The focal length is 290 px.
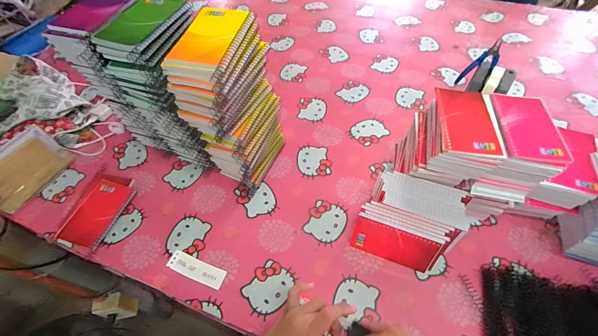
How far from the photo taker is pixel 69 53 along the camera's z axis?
44.1cm

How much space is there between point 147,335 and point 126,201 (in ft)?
2.919

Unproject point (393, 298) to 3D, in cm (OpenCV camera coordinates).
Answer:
(15.1, 21.1, 46.0)

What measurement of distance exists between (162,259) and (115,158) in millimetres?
281

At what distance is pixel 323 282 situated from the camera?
480mm

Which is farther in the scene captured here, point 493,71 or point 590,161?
point 493,71

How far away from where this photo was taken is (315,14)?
97.9 cm

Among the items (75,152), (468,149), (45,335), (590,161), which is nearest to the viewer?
(468,149)

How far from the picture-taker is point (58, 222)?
55.3 cm

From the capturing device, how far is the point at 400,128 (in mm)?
661

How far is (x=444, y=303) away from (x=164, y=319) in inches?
45.76

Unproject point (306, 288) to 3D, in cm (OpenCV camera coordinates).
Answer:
(1.0, 16.5, 39.0)

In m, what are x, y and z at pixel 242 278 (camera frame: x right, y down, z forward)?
(-0.095, 0.189, 0.487)

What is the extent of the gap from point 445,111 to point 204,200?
0.465m

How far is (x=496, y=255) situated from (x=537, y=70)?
22.97 inches

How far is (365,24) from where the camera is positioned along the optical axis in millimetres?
929

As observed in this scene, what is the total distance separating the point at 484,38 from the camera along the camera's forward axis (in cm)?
86.4

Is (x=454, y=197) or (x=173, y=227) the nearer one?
(x=454, y=197)

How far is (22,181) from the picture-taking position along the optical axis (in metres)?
0.588

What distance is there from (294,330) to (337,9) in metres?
0.992

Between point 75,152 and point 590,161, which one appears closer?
point 590,161

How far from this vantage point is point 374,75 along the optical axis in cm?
77.9

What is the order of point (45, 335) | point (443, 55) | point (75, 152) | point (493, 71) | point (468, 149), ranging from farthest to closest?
point (45, 335)
point (443, 55)
point (75, 152)
point (493, 71)
point (468, 149)
